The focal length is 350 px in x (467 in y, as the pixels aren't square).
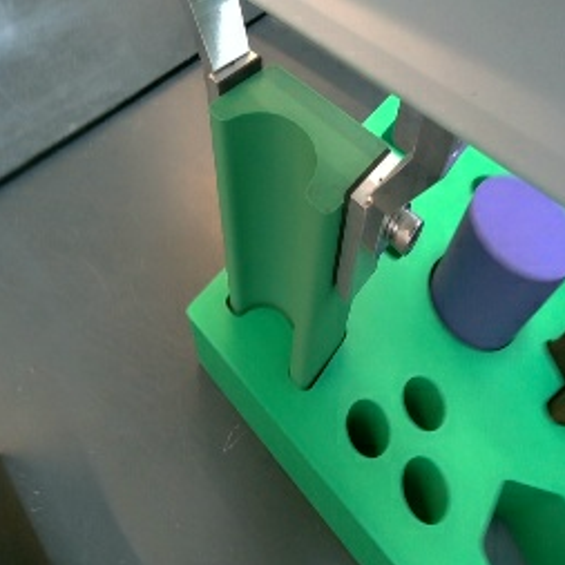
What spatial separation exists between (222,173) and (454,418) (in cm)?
14.4

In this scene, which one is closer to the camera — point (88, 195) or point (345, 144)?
point (345, 144)

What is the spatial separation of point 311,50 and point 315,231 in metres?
0.36

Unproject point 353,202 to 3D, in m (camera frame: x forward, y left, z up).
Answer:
(0.109, -0.022, 0.019)

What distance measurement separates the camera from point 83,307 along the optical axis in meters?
0.25

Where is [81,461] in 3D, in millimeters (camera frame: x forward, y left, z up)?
(206, 121, -81)

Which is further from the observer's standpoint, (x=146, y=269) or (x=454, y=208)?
(x=146, y=269)

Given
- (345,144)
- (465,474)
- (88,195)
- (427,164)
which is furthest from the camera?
(88,195)

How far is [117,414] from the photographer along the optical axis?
0.22m

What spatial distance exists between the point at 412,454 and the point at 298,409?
0.06 m

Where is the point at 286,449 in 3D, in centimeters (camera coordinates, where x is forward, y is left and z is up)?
(18.2, -0.2, -6.6)

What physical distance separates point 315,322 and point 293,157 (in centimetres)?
5.2

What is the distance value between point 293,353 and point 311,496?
0.225 feet

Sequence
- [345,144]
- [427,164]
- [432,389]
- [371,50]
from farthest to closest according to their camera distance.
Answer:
[432,389]
[345,144]
[427,164]
[371,50]

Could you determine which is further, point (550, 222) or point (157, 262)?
point (157, 262)

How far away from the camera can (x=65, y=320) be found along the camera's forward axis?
24.6 centimetres

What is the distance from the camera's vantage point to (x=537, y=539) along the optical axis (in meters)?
0.18

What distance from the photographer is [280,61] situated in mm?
400

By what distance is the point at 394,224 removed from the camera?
11.1 centimetres

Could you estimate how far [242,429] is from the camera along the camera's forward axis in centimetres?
21.8

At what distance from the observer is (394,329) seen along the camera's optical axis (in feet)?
0.65

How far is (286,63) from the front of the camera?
1.307ft

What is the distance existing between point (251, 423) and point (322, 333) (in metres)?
0.08
